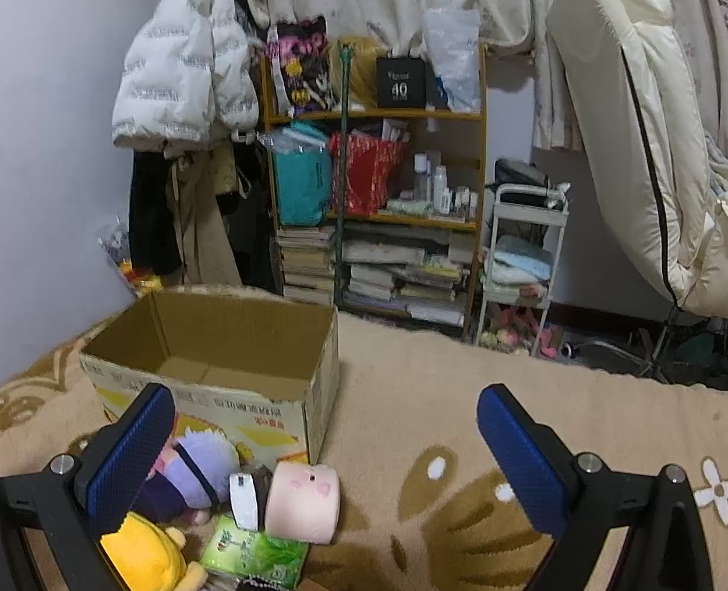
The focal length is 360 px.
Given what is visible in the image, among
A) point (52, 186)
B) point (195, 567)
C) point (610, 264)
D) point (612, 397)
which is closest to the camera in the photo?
point (195, 567)

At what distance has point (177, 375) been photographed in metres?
0.42

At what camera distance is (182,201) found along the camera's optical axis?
1.08m

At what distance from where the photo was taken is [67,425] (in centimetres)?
31.5

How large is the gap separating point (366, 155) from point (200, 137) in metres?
0.49

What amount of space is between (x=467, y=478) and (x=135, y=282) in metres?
1.28

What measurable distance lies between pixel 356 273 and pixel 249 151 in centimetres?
61.2

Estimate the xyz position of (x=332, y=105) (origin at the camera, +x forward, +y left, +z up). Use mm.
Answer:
(1049, 90, 619)

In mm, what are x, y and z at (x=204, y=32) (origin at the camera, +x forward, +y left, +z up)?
(759, 444, 767)

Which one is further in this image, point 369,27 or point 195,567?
point 369,27

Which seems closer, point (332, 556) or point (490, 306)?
point (332, 556)

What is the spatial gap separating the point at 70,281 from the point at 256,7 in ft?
4.09

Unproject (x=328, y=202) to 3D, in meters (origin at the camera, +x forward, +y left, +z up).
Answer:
(1.129, 0.113, 0.301)

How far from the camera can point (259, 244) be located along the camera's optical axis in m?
1.29

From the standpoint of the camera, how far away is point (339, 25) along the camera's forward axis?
3.304ft

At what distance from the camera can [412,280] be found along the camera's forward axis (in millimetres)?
1181

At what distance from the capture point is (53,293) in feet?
3.08

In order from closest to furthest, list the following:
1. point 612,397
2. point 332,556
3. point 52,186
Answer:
1. point 332,556
2. point 612,397
3. point 52,186

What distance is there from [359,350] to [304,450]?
230mm

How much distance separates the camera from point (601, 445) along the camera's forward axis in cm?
32.2

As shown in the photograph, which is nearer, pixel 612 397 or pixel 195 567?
pixel 195 567

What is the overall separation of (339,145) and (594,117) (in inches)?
29.41

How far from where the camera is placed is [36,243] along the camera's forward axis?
2.768ft
